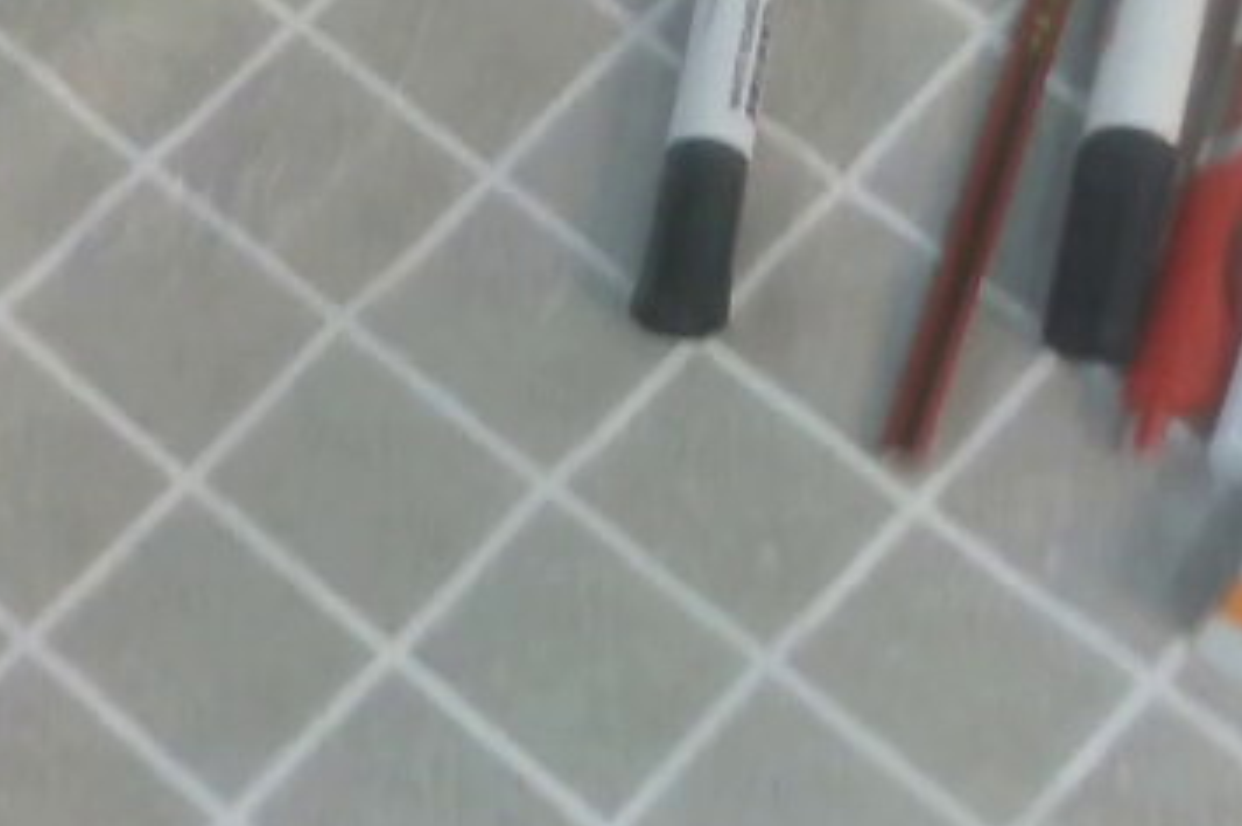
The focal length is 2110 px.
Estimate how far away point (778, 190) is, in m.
0.369
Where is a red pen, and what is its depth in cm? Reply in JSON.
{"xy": [1222, 239], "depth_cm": 35.2}
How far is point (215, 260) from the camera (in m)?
0.370
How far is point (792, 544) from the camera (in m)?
0.349
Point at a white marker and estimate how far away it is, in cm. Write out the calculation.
Position in the image: (1135, 117)
Opposite edges: (1092, 96), (1185, 114)
Apparent size = √((1185 - 1092)² + (114 - 96)²) = 95 px
True size ≈ 1.6 cm
Distance from the camera = focal length · true size / apparent size = 2110 · 1.6 / 95 = 35.5 cm
